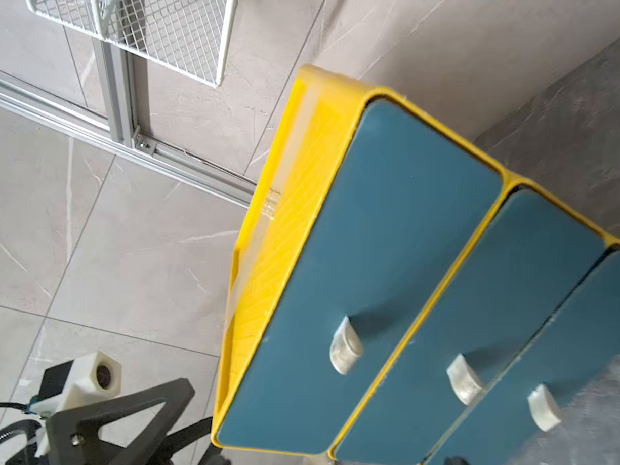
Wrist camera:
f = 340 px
Measure longest side of the top drawer at pixel column 411, row 196. Use inches.
=> Estimated 6.8 inches.
If I'm looking through this camera, how far away is the top drawer at pixel column 411, row 196? Use inches.
=> Maybe 5.2 inches.
